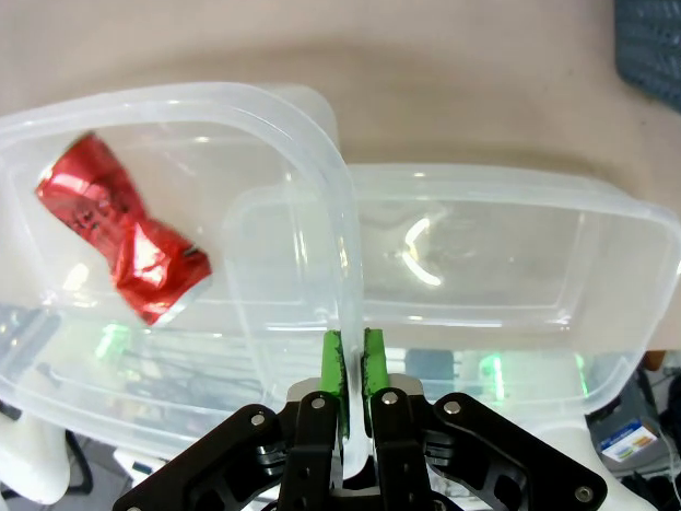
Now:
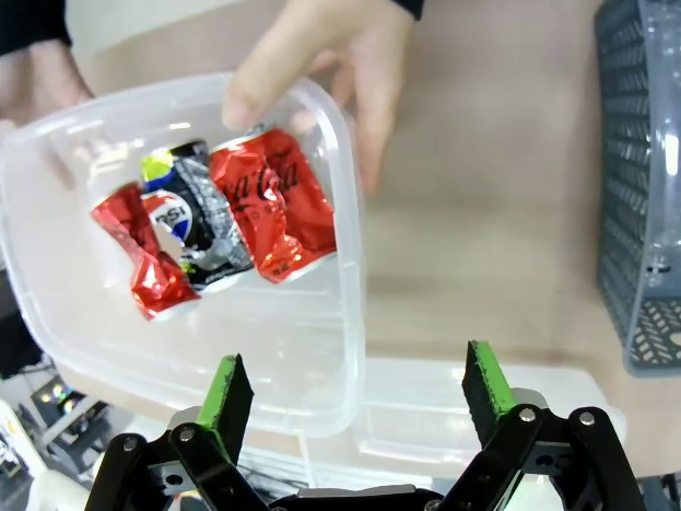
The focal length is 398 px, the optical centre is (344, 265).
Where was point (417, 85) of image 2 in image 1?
out of view
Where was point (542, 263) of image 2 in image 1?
[546, 29]
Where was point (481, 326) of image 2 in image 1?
[471, 112]
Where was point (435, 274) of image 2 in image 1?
[406, 37]
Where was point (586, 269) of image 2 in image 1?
[600, 46]
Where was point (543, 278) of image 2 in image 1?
[549, 50]
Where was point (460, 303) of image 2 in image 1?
[442, 78]
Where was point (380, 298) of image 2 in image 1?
[332, 76]
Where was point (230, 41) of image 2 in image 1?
out of view
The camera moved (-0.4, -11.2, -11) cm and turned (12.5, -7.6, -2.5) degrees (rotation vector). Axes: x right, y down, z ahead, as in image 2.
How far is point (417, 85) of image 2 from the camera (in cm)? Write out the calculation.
Same point in image 1: out of view, so can't triangulate
Depth ≈ 32.3 cm
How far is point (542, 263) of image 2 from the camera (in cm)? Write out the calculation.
Same point in image 1: (546, 29)
Lens distortion: too large to triangulate
Depth ≈ 34.8 cm
